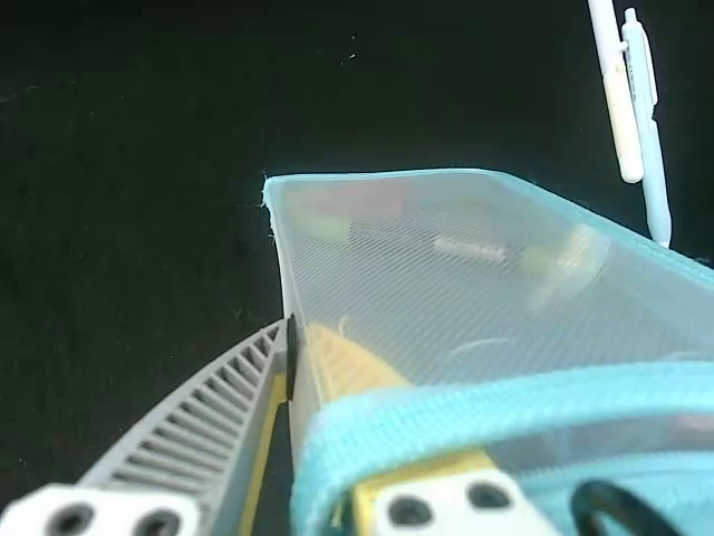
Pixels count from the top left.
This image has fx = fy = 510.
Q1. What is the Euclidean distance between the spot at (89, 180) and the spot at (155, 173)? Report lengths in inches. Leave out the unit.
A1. 1.5

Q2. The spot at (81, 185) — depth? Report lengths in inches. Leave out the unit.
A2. 11.5

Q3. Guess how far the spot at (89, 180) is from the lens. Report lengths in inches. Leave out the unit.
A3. 11.5

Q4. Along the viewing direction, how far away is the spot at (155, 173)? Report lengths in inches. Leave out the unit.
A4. 11.6

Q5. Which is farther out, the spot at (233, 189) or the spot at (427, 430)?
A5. spot at (233, 189)

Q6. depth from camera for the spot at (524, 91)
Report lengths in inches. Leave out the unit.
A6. 11.9

